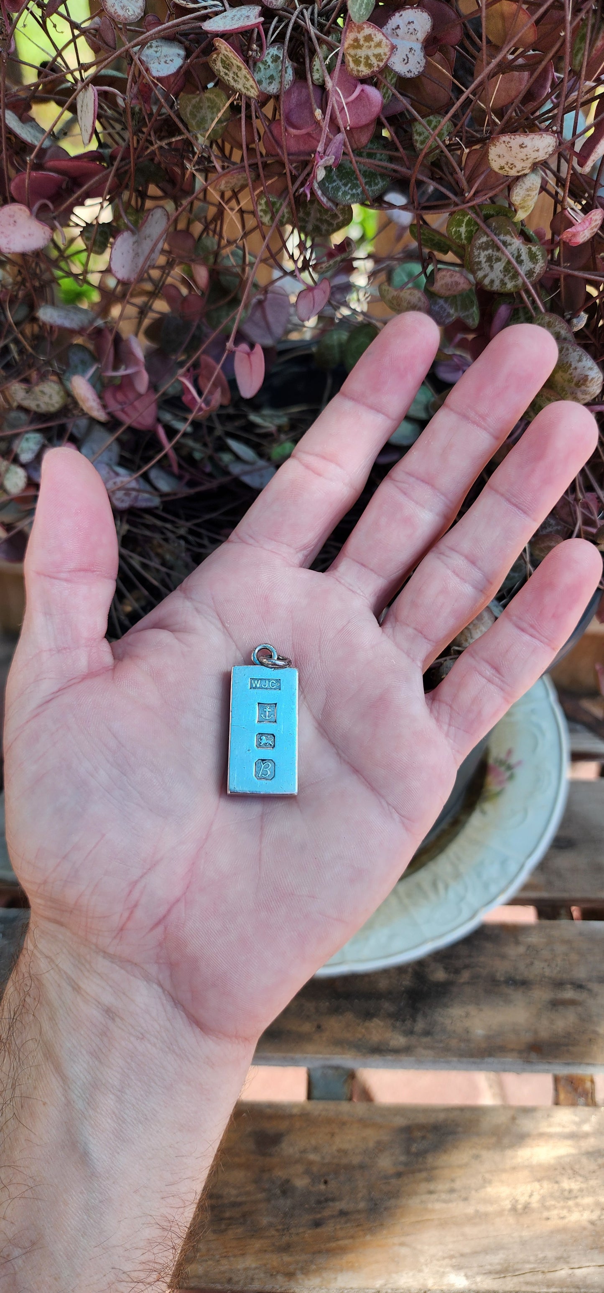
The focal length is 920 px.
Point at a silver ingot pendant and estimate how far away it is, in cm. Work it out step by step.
Location: (263, 726)
Edges: (261, 794), (265, 643)
Apparent span = √((265 - 261)² + (794 - 643)²) = 151 px
Actual span ≈ 4.5 cm
Depth = focal length × actual span / apparent span = 920 × 4.5 / 151 = 27.4 cm
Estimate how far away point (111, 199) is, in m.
0.252
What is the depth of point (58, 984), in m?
0.271
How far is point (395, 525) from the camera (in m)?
0.294
